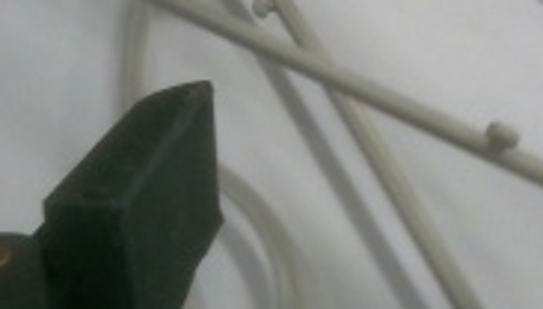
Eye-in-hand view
Along the camera's viewing axis, the point at x=60, y=46 is 30.1 cm out.
In this photo, of the point at x=28, y=132 and the point at x=132, y=277, the one closer to the camera is the point at x=132, y=277.
distance from the point at x=132, y=277 to the point at x=188, y=78 is roughly 23.8 cm
The point at x=241, y=209 lies at roughly 26.7 cm from the camera.
Relative to the camera, the point at x=188, y=78 sits at a depth of 30.4 cm.
The point at x=1, y=129 lies at roughly 27.0 cm from the camera.
